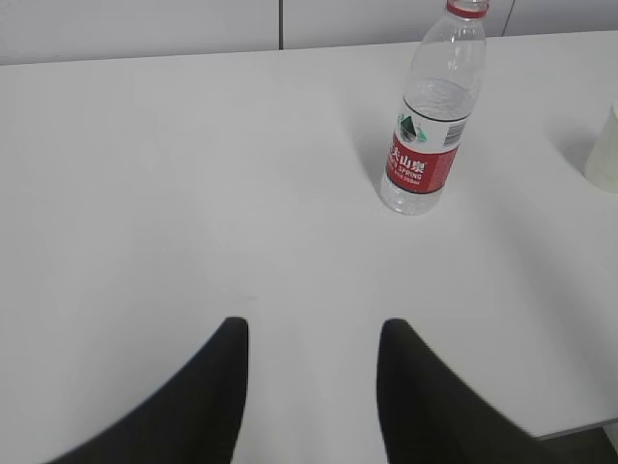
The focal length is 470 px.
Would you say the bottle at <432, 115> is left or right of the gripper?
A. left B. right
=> B
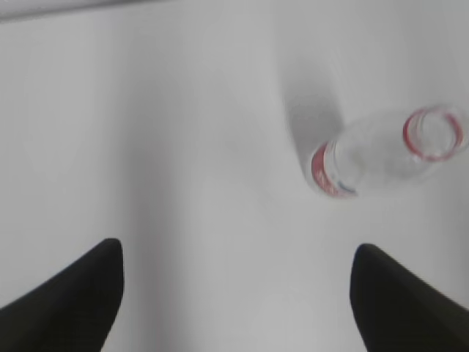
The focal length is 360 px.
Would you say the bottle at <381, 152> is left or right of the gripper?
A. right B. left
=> A
